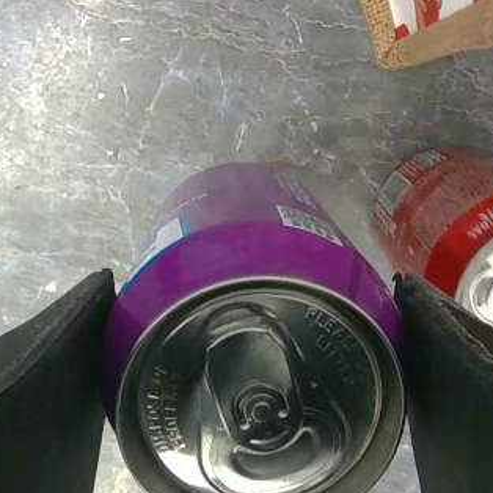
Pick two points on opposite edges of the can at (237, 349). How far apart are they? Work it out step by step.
Real size ≈ 5.7 cm
Edge pixels: (102, 352), (400, 346)
Size in pixels = √((400 − 102)² + (352 − 346)²) = 298 px
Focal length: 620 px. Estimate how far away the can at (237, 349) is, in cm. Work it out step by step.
Depth = focal length × real size / size in pixels = 620 × 5.7 / 298 = 11.9 cm
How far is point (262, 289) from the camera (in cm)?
11.1
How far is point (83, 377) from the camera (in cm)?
11.1
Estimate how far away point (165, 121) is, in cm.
27.9
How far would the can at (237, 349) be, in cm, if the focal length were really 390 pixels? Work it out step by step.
Depth = focal length × real size / size in pixels = 390 × 5.7 / 298 = 7.5 cm
